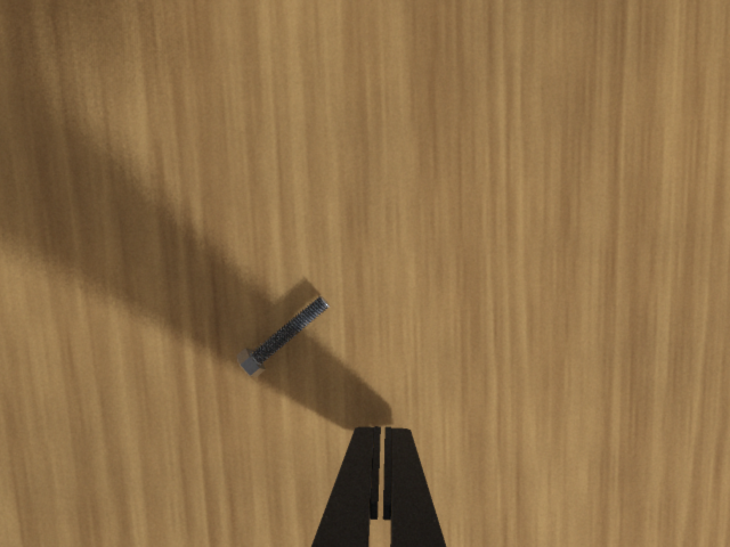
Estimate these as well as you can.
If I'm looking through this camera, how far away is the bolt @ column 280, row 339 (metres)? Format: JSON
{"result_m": 0.139}
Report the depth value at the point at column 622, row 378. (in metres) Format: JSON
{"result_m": 0.154}
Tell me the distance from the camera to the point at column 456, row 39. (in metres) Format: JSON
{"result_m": 0.137}
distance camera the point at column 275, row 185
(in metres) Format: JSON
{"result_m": 0.138}
